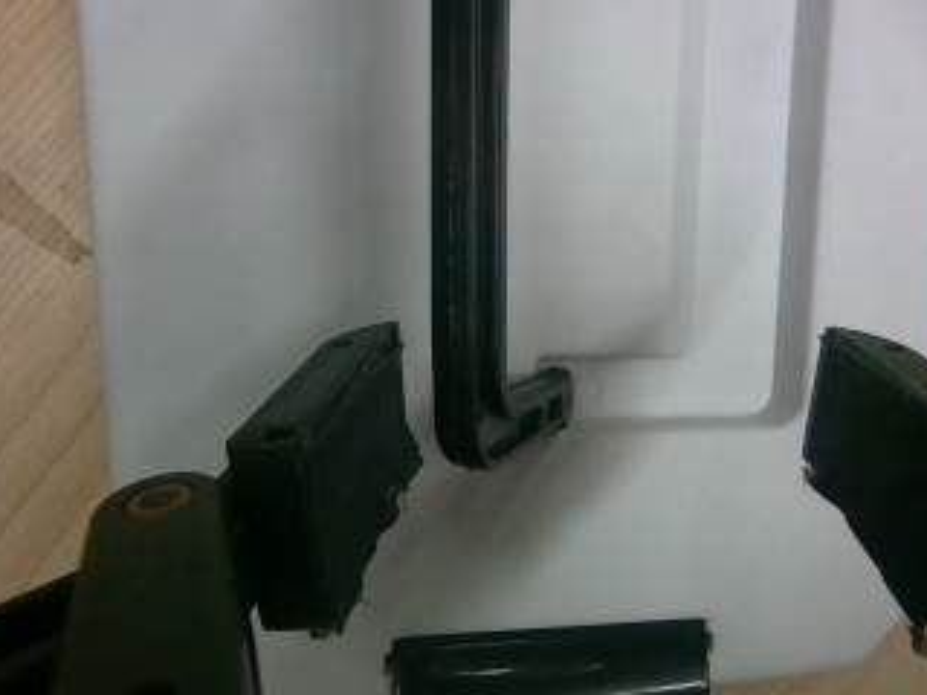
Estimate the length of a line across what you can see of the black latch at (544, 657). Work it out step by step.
Real size ~ 6.9 cm
Edge pixels: (389, 657), (708, 657)
Apparent size = 708 - 389 = 319 px
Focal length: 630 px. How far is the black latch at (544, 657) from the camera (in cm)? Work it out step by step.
Distance = focal length * real size / apparent size = 630 * 6.9 / 319 = 13.6 cm
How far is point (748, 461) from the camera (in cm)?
14.0
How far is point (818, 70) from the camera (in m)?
0.132
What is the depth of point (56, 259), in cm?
13.6
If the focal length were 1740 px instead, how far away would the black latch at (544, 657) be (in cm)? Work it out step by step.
Distance = focal length * real size / apparent size = 1740 * 6.9 / 319 = 37.6 cm
